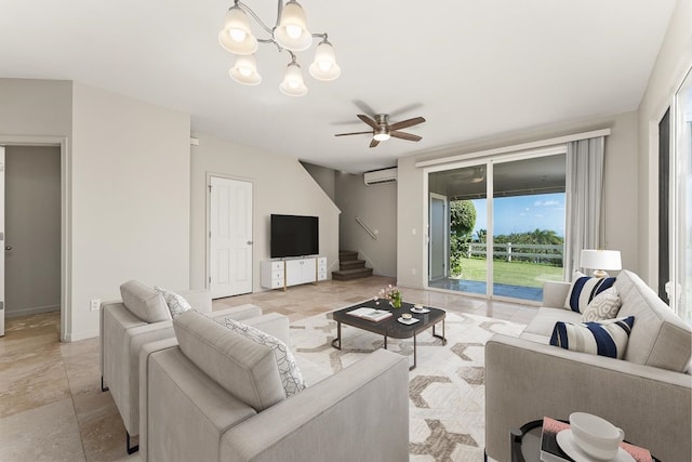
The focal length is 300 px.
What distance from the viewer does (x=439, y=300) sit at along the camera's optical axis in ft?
15.7

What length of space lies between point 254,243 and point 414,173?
11.0 ft

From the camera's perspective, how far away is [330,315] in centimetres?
390

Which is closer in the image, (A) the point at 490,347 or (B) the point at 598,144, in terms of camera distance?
(A) the point at 490,347

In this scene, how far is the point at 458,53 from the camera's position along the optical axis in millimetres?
2545

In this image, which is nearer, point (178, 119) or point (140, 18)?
point (140, 18)

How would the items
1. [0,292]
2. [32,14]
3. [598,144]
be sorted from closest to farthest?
[32,14]
[0,292]
[598,144]

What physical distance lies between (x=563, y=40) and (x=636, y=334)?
2286 millimetres

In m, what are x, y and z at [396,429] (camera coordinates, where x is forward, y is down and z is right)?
(1.20, 0.79, 0.20)

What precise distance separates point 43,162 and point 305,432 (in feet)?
17.4

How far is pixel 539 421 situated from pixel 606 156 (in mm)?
4220

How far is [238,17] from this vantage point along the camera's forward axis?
1.60 metres

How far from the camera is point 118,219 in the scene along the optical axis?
333 centimetres

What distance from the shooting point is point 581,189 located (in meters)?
4.02

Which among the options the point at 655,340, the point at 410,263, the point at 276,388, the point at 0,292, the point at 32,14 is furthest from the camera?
the point at 410,263

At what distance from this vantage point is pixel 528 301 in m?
4.54

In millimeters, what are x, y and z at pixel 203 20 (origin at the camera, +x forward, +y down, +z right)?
(2166, -1528, -1031)

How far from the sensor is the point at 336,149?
219 inches

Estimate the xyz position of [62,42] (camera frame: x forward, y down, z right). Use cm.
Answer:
(244, -153, -232)

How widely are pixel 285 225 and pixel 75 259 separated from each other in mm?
3221

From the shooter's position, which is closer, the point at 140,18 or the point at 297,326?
the point at 140,18

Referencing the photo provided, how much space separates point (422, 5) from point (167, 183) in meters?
3.36

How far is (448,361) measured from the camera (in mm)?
2549
